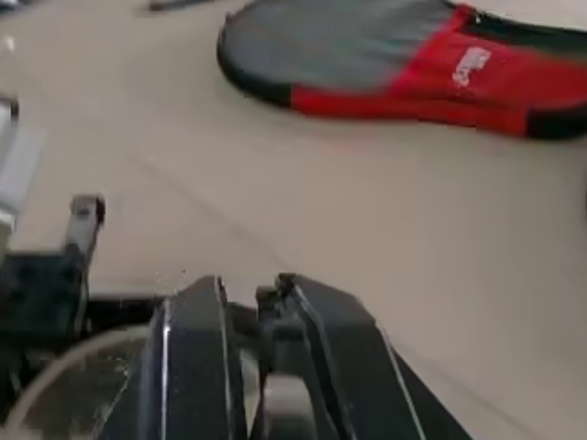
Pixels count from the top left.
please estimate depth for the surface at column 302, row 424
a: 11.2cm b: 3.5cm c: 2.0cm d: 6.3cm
d
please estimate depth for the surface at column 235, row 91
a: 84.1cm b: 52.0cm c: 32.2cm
b
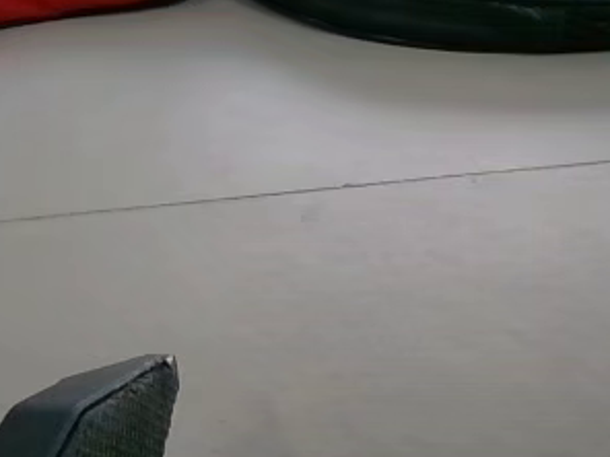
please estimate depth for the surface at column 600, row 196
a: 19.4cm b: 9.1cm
a
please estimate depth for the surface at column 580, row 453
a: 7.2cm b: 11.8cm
b
